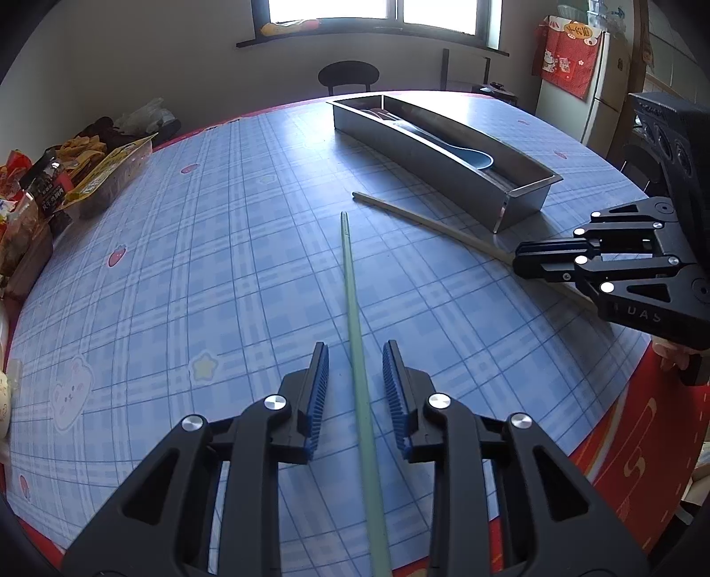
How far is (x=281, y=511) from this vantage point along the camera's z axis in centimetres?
8.3

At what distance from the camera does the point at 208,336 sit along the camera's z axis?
139mm

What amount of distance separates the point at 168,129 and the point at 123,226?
79.8cm

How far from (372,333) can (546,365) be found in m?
0.102

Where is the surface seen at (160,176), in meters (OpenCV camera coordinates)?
(-0.272, -0.151, 0.289)

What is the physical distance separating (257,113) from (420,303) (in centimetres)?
49.5

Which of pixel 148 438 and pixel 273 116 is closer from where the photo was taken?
pixel 148 438

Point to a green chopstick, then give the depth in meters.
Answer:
[352,302], 0.152 meters

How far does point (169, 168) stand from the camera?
0.995 feet

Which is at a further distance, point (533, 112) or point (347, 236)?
point (533, 112)

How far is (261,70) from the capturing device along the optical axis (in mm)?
848

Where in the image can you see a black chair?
(349, 75)

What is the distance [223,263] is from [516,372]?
7.68 inches

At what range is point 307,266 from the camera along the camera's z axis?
0.170 meters

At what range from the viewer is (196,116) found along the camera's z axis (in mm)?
868

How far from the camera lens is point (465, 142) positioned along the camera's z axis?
0.255 meters

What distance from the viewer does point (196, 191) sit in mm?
245

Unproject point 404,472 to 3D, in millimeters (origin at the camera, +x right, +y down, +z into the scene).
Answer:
(21, 80, 95)

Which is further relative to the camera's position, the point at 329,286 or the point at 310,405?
the point at 329,286
